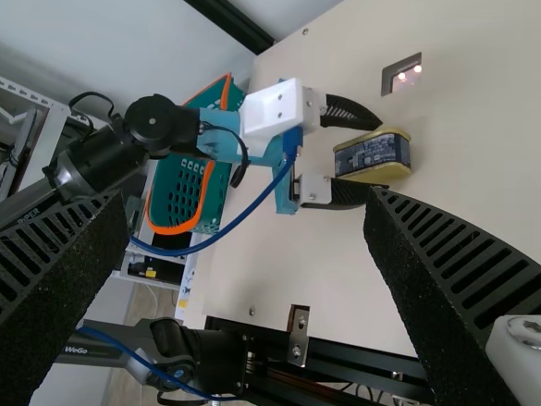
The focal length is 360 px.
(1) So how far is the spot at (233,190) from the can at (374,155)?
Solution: approximately 37.8 cm
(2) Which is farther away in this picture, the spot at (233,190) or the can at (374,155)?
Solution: the spot at (233,190)
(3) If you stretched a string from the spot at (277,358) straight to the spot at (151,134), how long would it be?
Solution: approximately 37.4 cm
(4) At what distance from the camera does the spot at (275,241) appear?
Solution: approximately 61.7 cm
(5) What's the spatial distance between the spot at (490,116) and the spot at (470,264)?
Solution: approximately 40.6 cm
